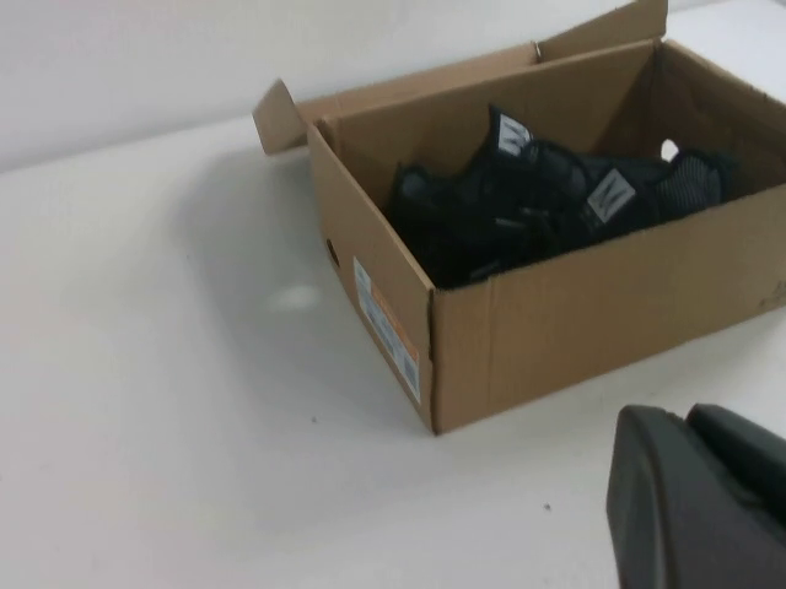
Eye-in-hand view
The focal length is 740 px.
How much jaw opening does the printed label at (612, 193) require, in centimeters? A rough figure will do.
I'd put it at 3 cm.
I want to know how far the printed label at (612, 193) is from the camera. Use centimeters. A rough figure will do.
Close to 49 cm.
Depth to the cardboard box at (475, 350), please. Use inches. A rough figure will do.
Somewhere near 17 in.
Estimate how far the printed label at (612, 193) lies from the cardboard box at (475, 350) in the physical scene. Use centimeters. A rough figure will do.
Roughly 14 cm in a straight line.
